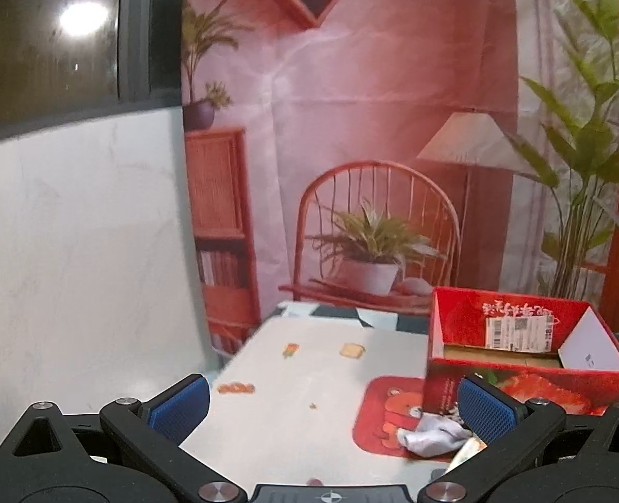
How far is the point at x=602, y=60 from me, looking through this camera (mm)? Number only. -> 600
Need depth of the point at x=340, y=380 from the camera. (Unit: mm) Number only. -> 612
How far does the camera sit from the point at x=578, y=84 (mm)? Number only. -> 644
